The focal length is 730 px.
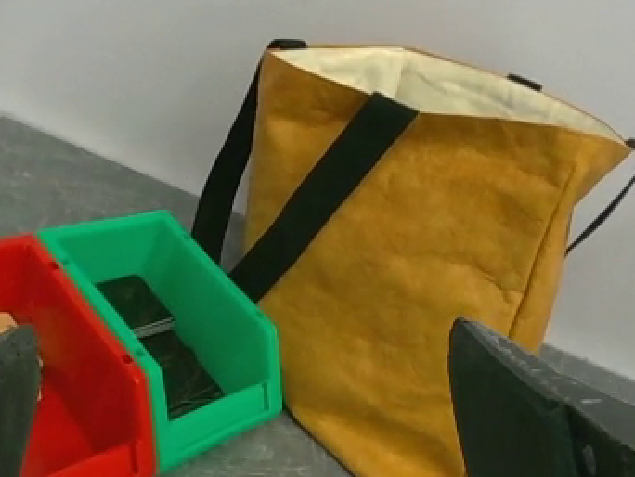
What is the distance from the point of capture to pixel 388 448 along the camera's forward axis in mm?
562

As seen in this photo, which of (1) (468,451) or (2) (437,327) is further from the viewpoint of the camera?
(2) (437,327)

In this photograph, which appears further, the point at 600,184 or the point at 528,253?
the point at 600,184

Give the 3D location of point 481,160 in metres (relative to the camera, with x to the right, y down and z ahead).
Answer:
(0.108, -0.052, 0.498)

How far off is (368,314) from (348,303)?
0.056 ft

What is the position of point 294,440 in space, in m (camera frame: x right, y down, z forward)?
(-0.019, 0.157, 0.563)

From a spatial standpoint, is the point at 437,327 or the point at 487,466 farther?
the point at 437,327

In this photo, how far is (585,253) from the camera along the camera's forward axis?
2.740ft

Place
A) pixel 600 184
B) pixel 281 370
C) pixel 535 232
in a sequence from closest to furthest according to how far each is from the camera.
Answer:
pixel 535 232, pixel 281 370, pixel 600 184

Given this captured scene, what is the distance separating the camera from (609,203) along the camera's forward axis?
0.797 m

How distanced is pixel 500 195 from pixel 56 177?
0.420 metres

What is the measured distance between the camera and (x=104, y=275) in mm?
568

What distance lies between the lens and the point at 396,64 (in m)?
0.646

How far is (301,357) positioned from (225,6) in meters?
0.355

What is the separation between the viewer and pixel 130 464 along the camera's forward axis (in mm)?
434

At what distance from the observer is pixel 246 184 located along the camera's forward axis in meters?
0.720

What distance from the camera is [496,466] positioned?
123 millimetres

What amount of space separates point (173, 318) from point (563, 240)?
11.74 inches

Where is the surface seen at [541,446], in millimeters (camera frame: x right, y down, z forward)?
(32, 30, 106)

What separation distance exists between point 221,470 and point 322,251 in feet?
0.565

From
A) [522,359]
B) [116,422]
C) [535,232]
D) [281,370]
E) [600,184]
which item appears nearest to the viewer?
[522,359]

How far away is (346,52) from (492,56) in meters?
0.189

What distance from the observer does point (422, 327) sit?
528 millimetres
